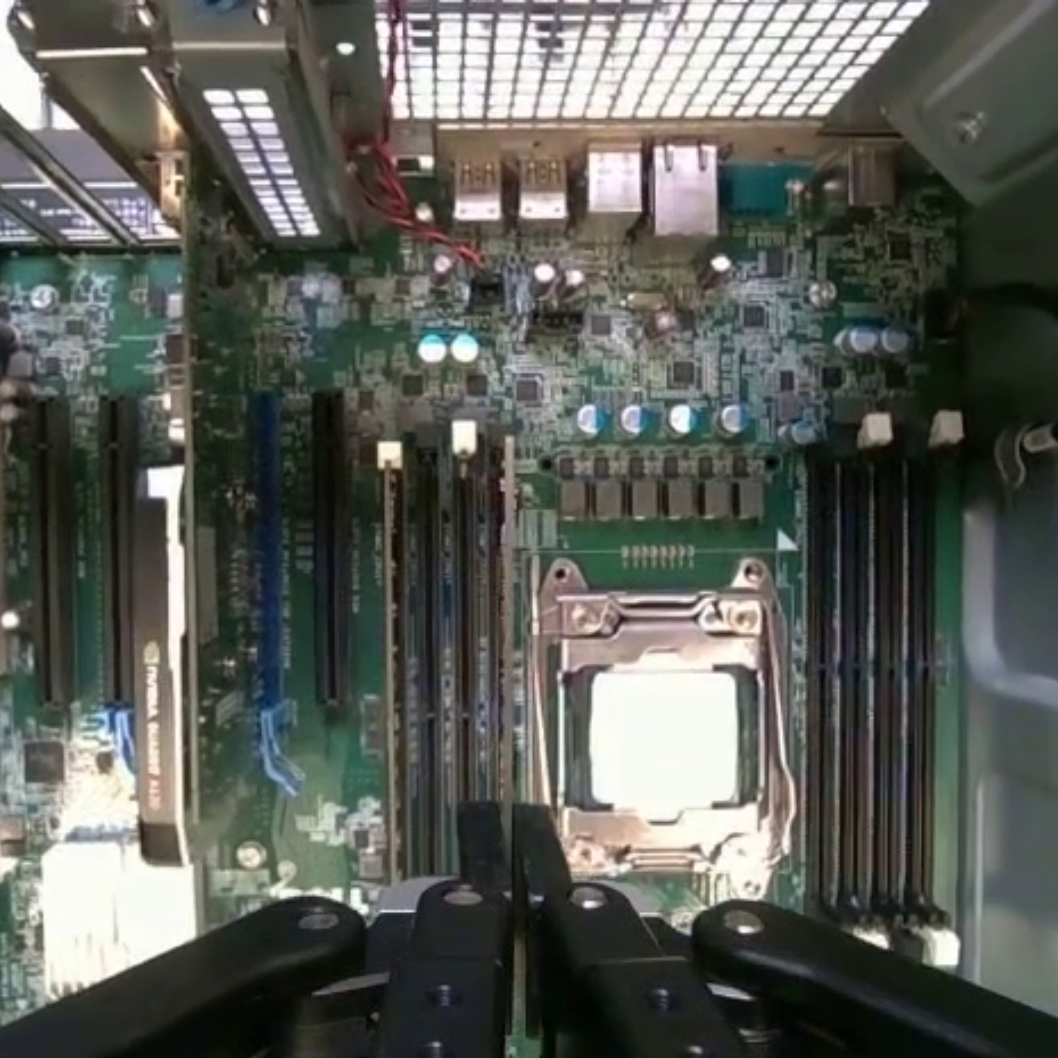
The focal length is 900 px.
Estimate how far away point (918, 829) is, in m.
0.263
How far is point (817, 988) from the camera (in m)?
0.090
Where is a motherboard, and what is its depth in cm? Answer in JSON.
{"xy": [274, 558], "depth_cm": 26.3}
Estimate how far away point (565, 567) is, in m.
0.263
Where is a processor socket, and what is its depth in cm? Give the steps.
Pixel: (658, 688)
Edges: (663, 592), (663, 870)
Apparent size = 870 − 592 = 278 px
Real size ≈ 8.2 cm
Depth = focal length × real size ÷ apparent size = 900 × 8.2 ÷ 278 = 26.5 cm
